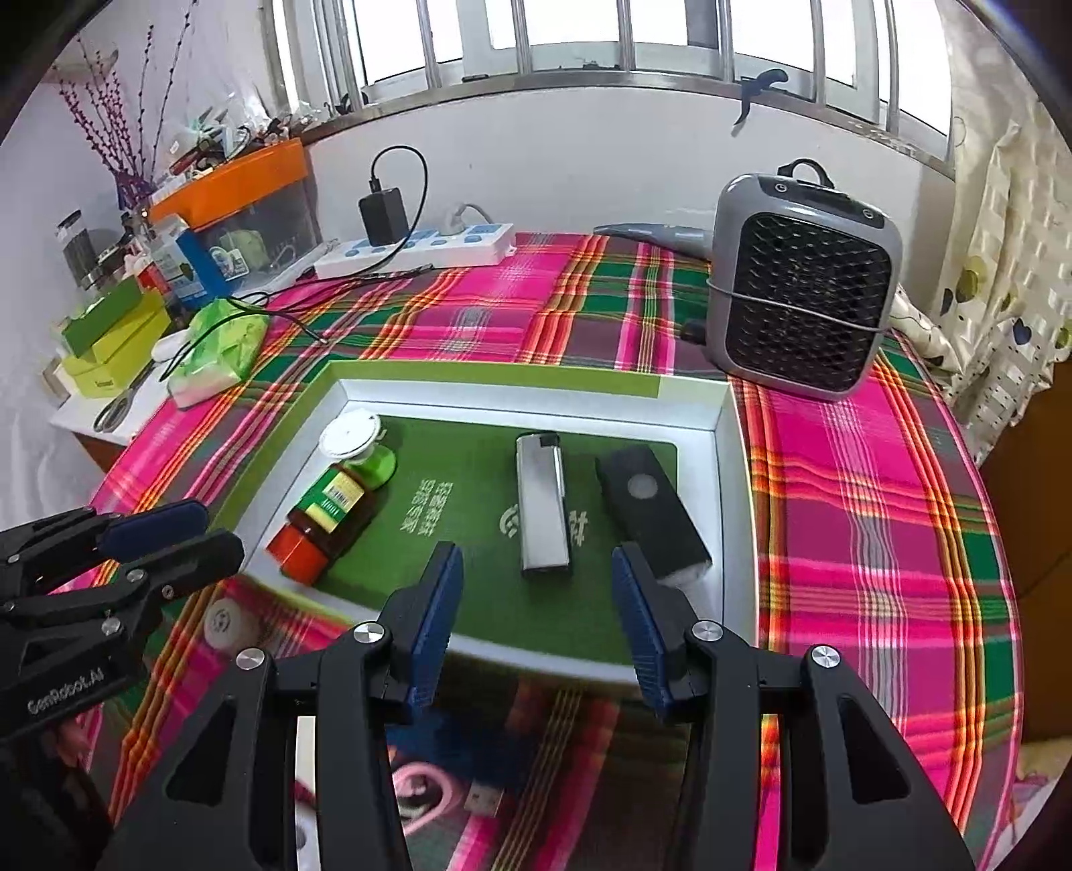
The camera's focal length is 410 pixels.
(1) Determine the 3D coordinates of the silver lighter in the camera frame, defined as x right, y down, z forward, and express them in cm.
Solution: (0.4, 2.4, 18.2)
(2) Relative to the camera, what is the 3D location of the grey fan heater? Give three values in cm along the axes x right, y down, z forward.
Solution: (14.4, -9.0, 17.4)
